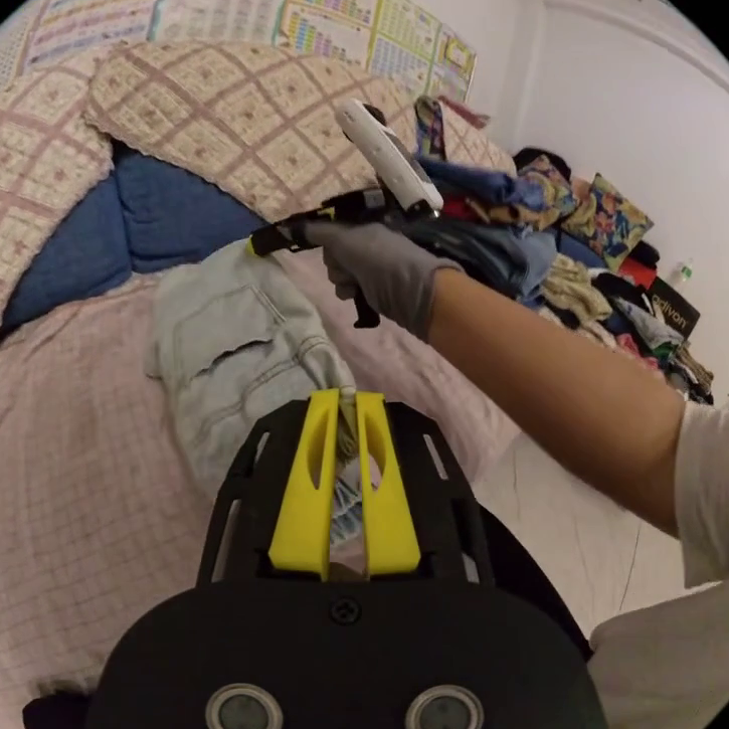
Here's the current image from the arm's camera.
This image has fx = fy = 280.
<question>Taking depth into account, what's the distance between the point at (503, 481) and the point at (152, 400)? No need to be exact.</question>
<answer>1.53 metres</answer>
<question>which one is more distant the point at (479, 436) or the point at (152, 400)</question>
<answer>the point at (479, 436)</answer>
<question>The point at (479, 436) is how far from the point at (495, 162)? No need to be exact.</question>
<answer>2.06 metres</answer>
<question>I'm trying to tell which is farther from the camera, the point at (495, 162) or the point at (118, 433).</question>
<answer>the point at (495, 162)</answer>
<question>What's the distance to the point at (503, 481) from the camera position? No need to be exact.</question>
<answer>1.30 metres</answer>
